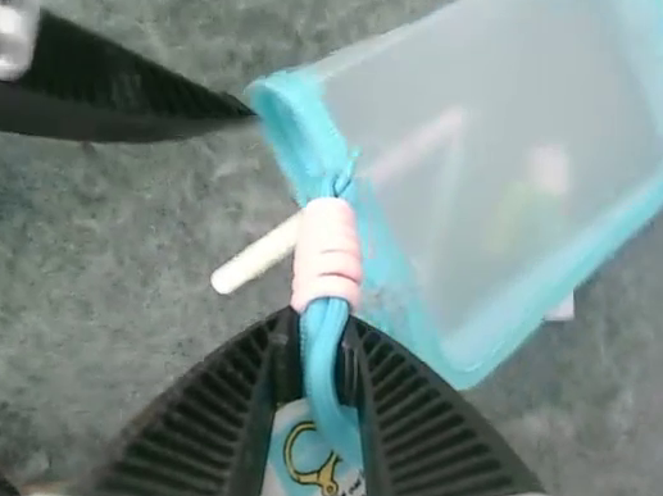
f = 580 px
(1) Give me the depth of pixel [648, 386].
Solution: 30.6 cm
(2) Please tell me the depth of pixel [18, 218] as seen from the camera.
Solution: 26.3 cm
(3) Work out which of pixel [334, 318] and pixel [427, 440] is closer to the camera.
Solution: pixel [427, 440]
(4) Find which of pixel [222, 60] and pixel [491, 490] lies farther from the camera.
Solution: pixel [222, 60]
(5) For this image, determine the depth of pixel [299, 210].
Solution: 27.7 cm
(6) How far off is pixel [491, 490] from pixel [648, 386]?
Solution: 27.1 cm
